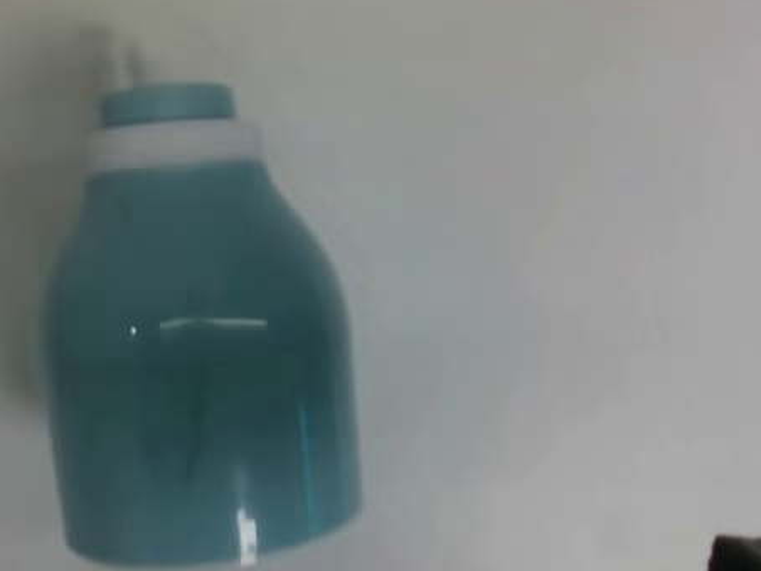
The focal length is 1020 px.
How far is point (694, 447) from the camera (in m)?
0.282
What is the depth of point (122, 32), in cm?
25.9
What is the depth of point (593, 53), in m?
0.270
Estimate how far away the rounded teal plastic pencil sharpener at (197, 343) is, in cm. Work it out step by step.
Actual size ≈ 8.8 cm
Edge pixels: (180, 82), (212, 561)
Size in pixels = √((212 − 180)² + (561 − 82)²) = 480 px
Depth = focal length × actual size ÷ size in pixels = 1020 × 8.8 ÷ 480 = 18.7 cm
